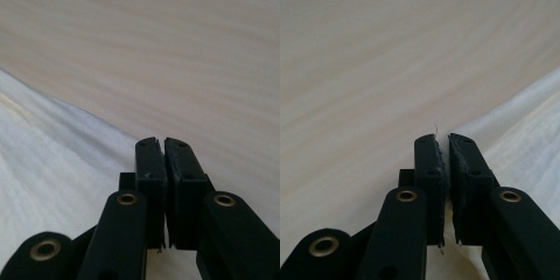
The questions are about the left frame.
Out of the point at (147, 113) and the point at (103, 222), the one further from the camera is the point at (147, 113).
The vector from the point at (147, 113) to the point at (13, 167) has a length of 96mm.
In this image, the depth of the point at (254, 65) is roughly 201mm.
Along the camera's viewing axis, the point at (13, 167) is 161mm out.
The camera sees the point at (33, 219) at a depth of 141mm.
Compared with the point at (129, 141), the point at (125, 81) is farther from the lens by 33mm.
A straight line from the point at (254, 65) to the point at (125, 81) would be 103mm long.
